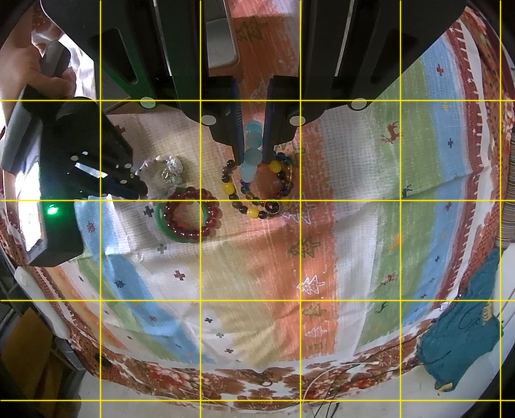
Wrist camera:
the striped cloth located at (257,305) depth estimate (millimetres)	291
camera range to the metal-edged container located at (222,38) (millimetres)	112
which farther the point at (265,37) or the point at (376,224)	point at (376,224)
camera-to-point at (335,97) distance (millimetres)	67
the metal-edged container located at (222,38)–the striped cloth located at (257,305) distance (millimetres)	342
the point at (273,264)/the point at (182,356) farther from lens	point at (182,356)
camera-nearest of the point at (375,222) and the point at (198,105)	point at (198,105)
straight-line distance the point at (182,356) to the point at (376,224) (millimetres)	548
